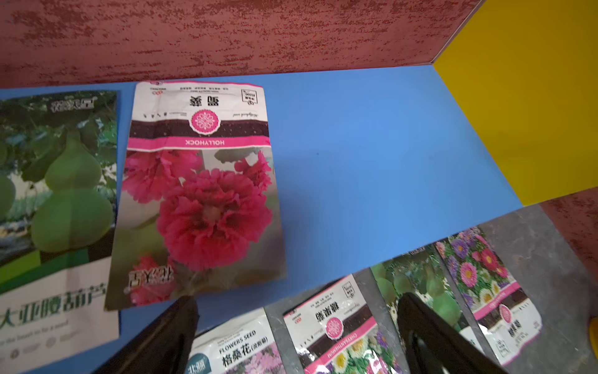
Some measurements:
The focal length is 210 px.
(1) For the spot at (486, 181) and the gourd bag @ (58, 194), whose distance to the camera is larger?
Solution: spot at (486, 181)
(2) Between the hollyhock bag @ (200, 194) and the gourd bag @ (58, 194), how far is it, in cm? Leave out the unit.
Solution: 9
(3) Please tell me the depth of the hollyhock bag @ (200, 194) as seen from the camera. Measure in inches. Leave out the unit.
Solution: 6
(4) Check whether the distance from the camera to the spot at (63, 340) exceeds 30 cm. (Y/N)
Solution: N.
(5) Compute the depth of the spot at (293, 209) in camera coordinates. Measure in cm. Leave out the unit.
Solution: 17
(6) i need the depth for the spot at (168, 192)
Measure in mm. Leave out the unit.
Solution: 155
